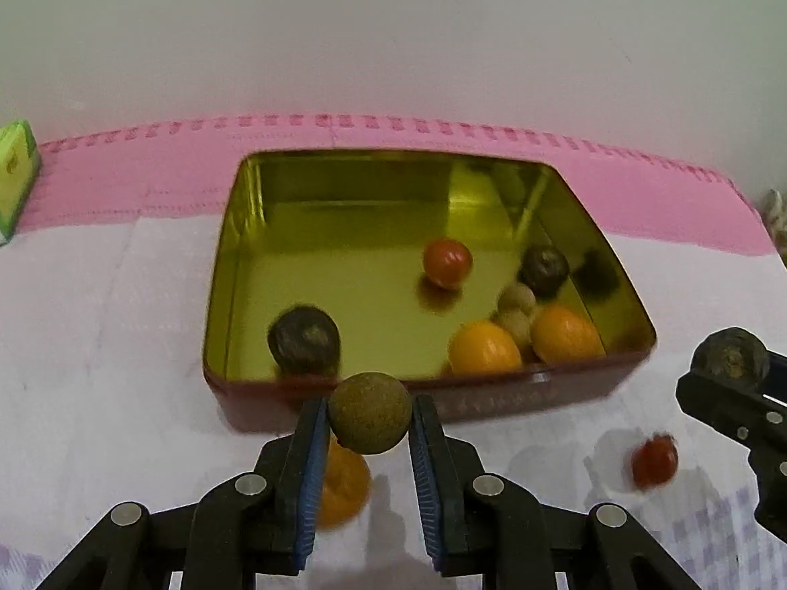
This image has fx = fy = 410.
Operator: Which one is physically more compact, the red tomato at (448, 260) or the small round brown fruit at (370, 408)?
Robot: The small round brown fruit.
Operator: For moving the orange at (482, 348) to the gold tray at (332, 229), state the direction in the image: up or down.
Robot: Up.
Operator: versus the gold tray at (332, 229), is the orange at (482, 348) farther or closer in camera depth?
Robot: Closer.
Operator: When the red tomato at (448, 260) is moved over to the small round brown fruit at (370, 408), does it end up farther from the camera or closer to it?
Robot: Closer.
